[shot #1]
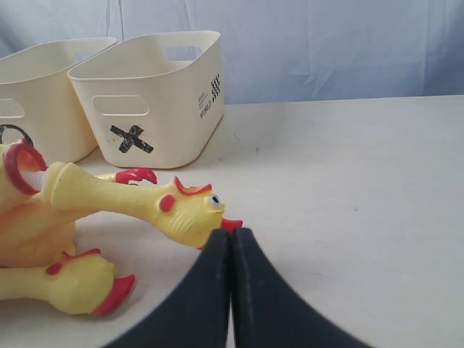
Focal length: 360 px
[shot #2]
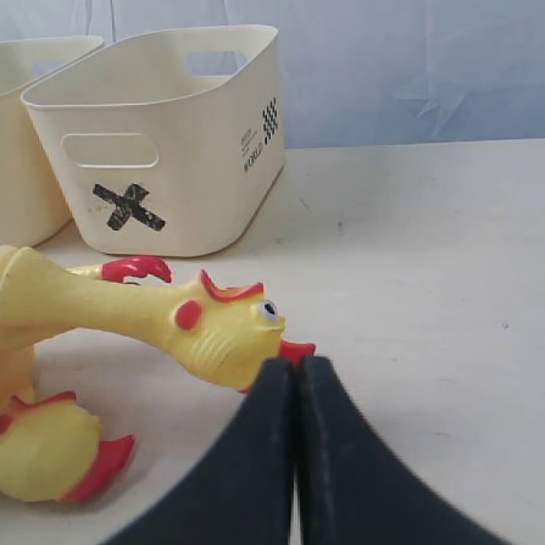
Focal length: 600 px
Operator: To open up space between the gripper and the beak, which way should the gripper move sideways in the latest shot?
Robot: right
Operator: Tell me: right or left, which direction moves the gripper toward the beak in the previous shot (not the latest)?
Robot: left
